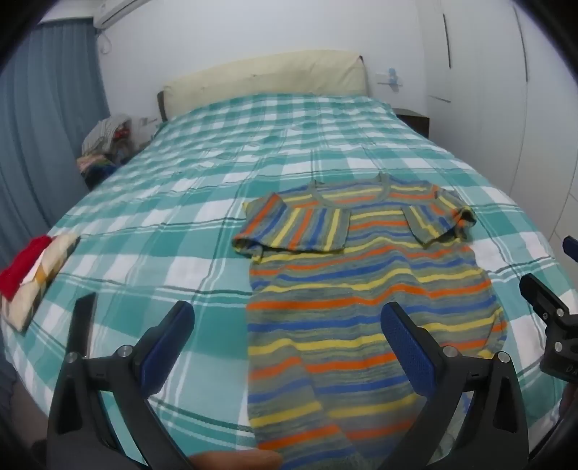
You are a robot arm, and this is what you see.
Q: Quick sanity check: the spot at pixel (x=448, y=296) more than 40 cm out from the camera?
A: No
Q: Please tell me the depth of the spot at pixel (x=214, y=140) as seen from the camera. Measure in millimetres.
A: 1107 mm
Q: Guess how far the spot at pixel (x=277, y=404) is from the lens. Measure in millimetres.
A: 166 mm
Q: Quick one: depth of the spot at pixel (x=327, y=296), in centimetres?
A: 26.3 cm
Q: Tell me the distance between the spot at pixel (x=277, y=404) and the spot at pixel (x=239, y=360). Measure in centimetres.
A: 7.3 cm
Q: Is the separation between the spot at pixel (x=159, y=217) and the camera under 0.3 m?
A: No
